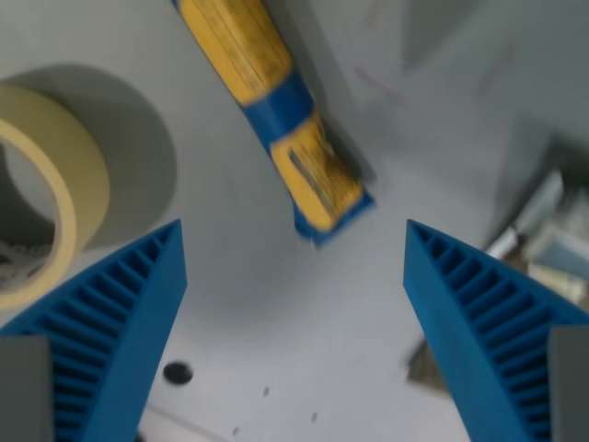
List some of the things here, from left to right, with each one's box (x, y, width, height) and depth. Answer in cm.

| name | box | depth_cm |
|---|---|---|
| masking tape roll | [0, 86, 110, 222] | 24.8 |
| yellow and blue tube | [172, 0, 202, 244] | 22.9 |

